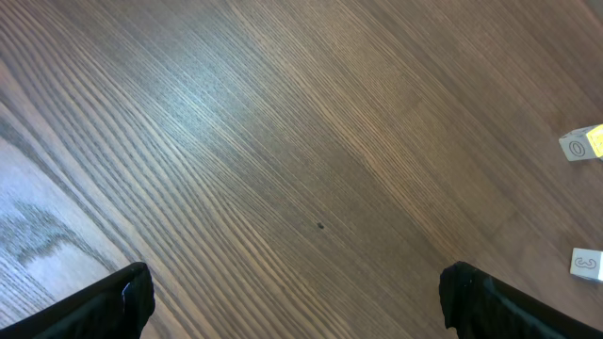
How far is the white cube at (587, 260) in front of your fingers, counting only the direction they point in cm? 18.5 centimeters
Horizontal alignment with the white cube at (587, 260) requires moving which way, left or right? Right
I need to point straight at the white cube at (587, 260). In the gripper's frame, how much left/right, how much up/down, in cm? Right: 31.3 centimeters / down: 16.2 centimeters
